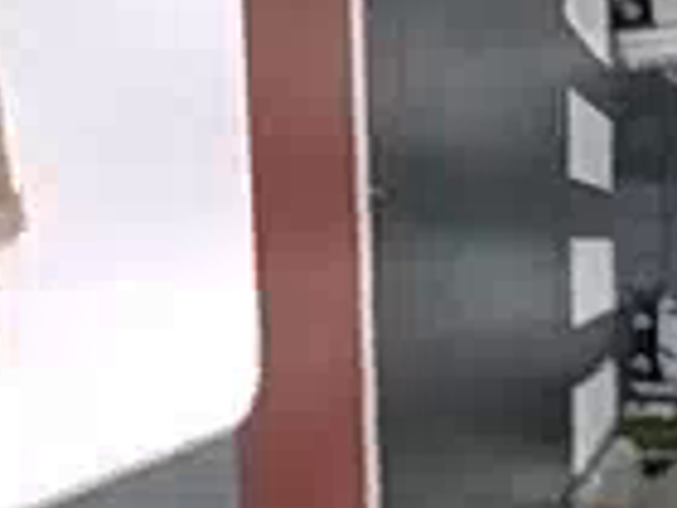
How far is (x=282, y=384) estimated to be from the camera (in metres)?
2.617

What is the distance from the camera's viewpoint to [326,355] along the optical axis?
287.6cm

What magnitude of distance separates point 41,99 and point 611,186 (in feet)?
27.868

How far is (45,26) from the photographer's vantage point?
1.505 ft

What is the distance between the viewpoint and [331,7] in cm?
299.2

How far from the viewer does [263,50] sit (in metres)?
2.542

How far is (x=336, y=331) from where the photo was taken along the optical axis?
9.713 ft

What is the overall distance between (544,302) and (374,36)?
288.6cm

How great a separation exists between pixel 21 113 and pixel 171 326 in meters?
0.145

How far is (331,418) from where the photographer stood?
113.78 inches

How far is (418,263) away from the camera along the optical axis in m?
3.715

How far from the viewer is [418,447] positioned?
365.9cm

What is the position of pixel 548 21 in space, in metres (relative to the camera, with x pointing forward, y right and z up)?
(6.234, 1.203, 1.330)

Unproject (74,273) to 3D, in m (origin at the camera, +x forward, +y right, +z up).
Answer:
(0.471, -0.120, -0.009)

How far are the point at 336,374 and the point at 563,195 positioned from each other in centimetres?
393.9

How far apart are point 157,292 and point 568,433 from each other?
20.719ft

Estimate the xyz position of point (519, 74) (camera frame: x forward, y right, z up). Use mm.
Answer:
(5420, 904, 892)

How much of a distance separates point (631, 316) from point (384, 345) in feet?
21.876
